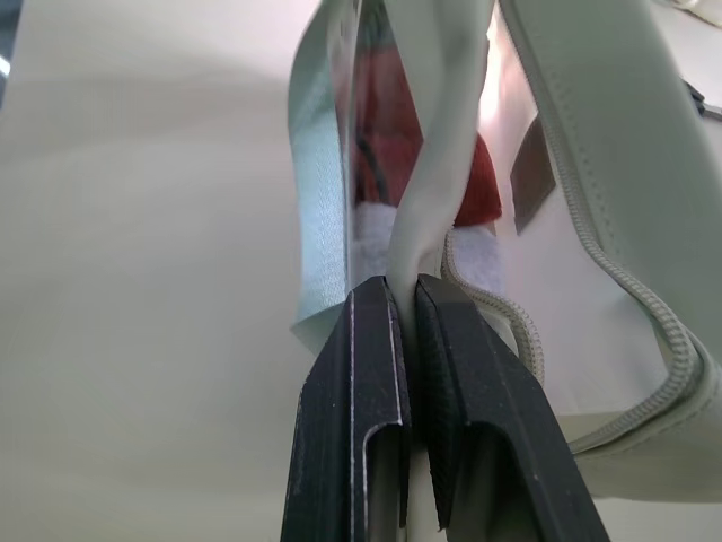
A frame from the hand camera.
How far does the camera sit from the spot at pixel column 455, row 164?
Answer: 9.1 cm
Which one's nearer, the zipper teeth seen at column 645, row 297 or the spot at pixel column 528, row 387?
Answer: the spot at pixel column 528, row 387
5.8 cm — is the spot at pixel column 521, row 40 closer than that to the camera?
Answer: nope
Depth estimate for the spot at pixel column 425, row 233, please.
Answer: 8.9 cm
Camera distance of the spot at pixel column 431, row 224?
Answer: 9.0 cm
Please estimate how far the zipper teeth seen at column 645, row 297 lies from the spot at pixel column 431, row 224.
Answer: 4.4 cm
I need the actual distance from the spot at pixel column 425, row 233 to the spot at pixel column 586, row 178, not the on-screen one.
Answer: 4.8 cm
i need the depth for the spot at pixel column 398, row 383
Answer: 6.2 cm
